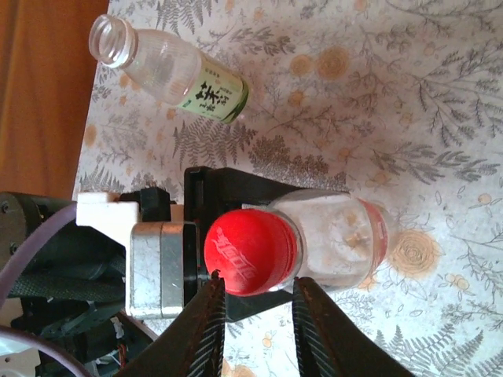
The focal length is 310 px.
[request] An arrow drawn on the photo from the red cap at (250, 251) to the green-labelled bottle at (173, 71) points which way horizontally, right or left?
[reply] Left
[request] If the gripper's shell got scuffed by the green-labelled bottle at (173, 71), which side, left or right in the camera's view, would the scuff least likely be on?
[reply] Right
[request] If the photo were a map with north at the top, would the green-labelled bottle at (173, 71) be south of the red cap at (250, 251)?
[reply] No
